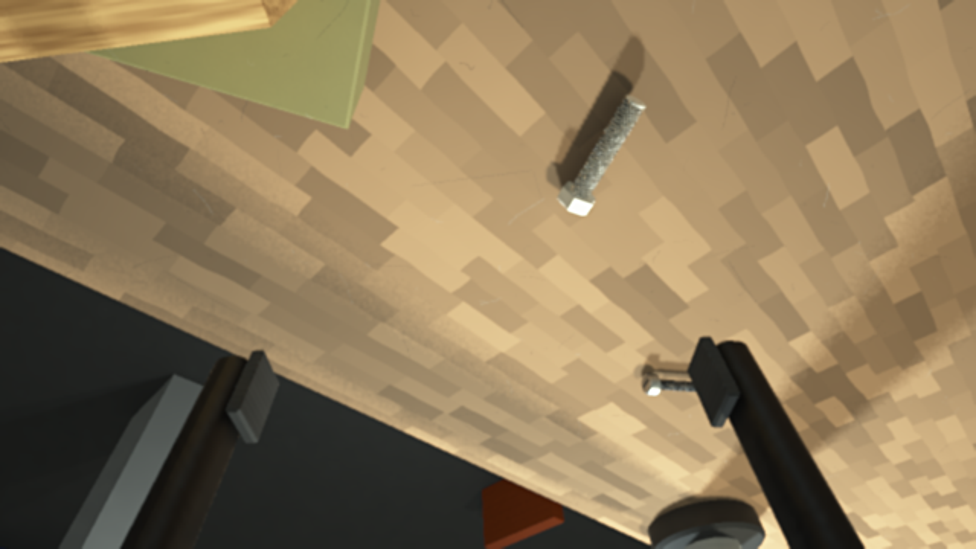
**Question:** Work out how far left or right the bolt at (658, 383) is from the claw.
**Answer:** 9.5 centimeters to the right

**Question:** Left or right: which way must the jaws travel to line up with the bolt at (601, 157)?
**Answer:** right

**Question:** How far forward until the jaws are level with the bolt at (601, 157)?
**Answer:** ~8.9 centimeters

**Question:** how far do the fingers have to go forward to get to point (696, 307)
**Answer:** ~10.3 centimeters

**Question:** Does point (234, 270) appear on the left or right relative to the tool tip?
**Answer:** left

